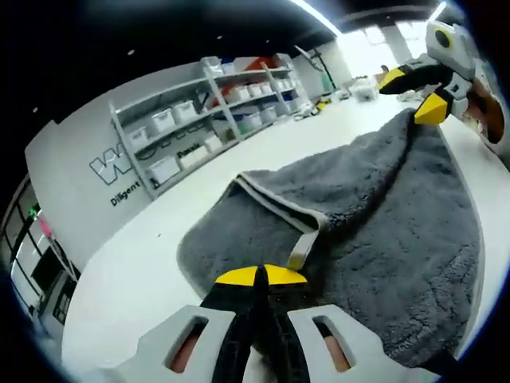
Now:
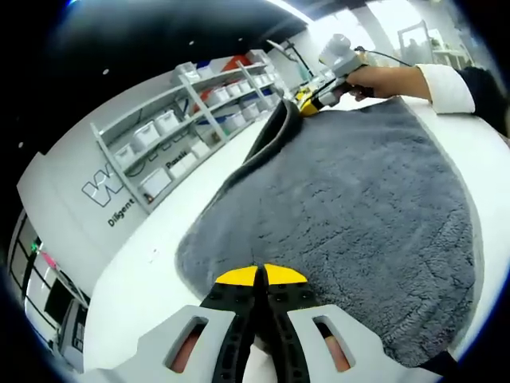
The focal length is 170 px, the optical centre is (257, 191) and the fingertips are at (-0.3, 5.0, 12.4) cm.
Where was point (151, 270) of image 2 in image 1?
[150, 256]
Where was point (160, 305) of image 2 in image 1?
[156, 293]
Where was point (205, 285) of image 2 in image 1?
[207, 280]
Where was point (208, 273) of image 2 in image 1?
[211, 269]
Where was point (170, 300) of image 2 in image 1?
[166, 290]
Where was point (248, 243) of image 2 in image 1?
[255, 243]
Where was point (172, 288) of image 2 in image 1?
[171, 278]
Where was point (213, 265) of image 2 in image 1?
[218, 260]
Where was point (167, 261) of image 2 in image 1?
[169, 249]
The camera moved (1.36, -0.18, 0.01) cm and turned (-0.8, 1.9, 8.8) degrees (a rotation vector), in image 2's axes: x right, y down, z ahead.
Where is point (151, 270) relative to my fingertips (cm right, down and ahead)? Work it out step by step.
Same point in image 1: (150, 256)
Lens distortion: too large to triangulate
Depth ~ 25.3 cm
Right of the camera ~ -20.6 cm
Down from the camera ~ 15.3 cm
Offset = (right, down, depth) - fingertips = (-20.6, 15.3, 25.3) - (-0.3, 5.0, 12.4) = (-20.3, 10.3, 12.9) cm
Between the fingers? no
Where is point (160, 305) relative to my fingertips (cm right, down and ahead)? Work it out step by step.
Same point in image 1: (156, 293)
Lens distortion: too large to triangulate
Depth ~ 16.0 cm
Right of the camera ~ -13.0 cm
Down from the camera ~ 15.2 cm
Offset = (right, down, depth) - fingertips = (-13.0, 15.2, 16.0) - (-0.3, 5.0, 12.4) = (-12.7, 10.2, 3.6) cm
Between the fingers? no
